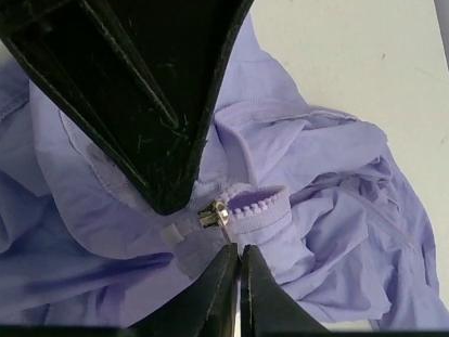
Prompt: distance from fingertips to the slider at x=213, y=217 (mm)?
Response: 18 mm

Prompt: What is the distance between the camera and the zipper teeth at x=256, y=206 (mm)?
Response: 162 mm

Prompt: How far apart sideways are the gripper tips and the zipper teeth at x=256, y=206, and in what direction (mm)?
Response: right 5 mm

